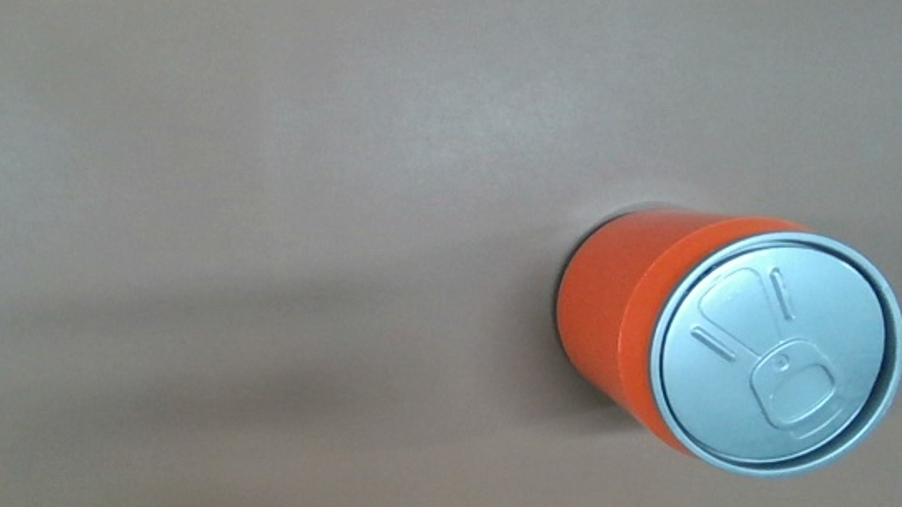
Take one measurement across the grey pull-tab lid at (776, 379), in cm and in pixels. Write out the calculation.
True size ≈ 16.2 cm
Endpoints: (776, 235), (776, 472)
Size in the image = 472 - 235 = 237 px
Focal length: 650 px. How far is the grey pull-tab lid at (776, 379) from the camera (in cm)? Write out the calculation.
Depth = focal length * true size / size in the image = 650 * 16.2 / 237 = 44.4 cm
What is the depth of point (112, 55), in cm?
58.5
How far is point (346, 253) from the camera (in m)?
0.614
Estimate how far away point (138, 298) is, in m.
0.624
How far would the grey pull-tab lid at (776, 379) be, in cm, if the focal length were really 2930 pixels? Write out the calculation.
Depth = focal length * true size / size in the image = 2930 * 16.2 / 237 = 200.3 cm
